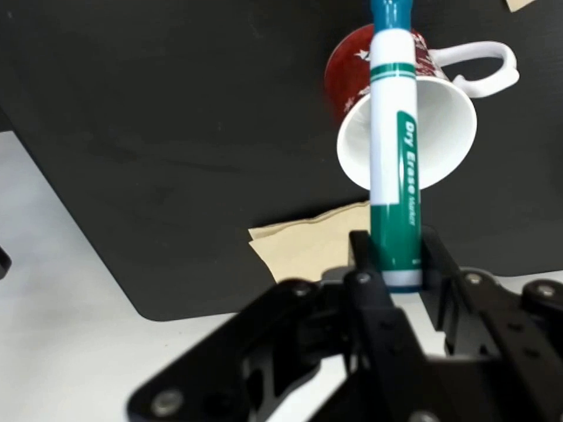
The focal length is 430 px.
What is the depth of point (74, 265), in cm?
79.4
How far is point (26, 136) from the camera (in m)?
0.360
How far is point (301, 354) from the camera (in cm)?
12.0
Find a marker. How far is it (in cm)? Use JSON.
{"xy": [394, 185], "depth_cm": 15.4}
